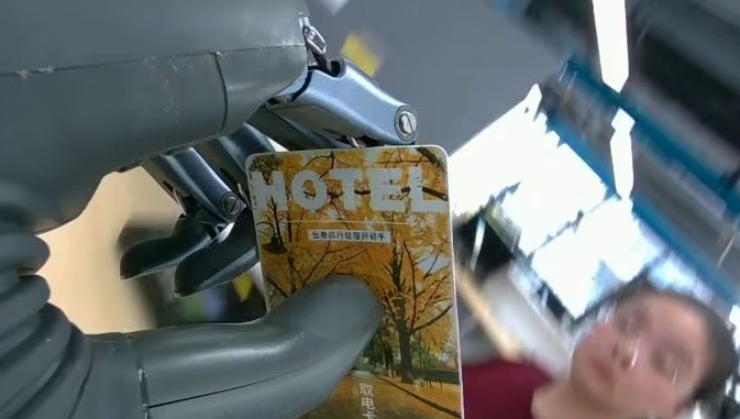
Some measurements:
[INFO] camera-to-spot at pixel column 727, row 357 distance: 58.7 centimeters
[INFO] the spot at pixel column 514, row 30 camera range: 48.8 centimeters
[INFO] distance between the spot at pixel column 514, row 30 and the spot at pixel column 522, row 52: 3.1 centimeters
